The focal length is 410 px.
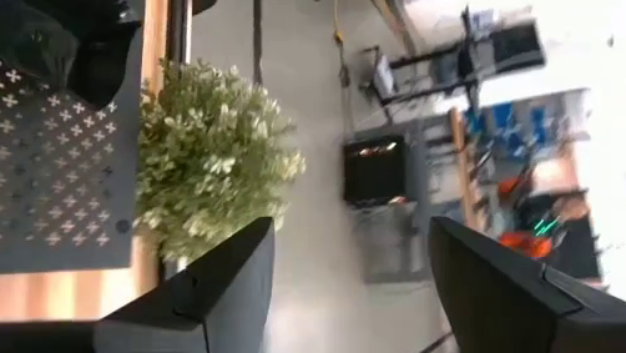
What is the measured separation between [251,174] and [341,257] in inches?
98.72

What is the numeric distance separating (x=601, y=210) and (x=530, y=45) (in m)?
1.919

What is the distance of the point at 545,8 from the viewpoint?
157.32 inches

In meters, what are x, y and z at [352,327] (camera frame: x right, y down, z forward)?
(0.267, 1.020, 2.764)

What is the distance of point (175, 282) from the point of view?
0.070 metres

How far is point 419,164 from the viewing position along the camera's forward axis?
2.998m

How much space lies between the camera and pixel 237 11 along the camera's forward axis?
220.9 centimetres

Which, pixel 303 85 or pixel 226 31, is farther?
pixel 303 85

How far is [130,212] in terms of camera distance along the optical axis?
0.971 feet

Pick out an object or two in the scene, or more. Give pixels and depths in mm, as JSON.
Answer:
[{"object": "far-end plate", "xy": [44, 19], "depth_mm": 258}]

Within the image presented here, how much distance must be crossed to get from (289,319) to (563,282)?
7.326 feet

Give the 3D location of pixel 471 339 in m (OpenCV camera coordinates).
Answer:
(0.033, 0.034, 0.084)

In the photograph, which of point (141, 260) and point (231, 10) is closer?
point (141, 260)

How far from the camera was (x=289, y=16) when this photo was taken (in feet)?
8.881

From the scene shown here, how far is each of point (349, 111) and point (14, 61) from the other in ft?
10.330

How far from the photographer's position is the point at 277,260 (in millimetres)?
2167

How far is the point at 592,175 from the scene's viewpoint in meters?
3.974

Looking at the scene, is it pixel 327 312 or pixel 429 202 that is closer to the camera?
pixel 327 312
